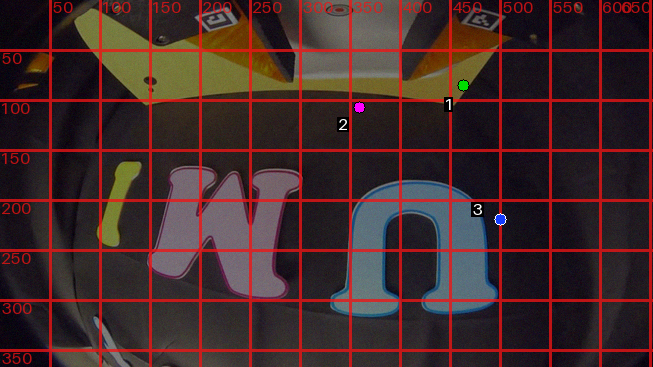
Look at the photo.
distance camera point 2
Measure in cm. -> About 61.4cm.
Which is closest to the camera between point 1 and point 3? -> Point 3.
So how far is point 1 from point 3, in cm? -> About 44.3cm.
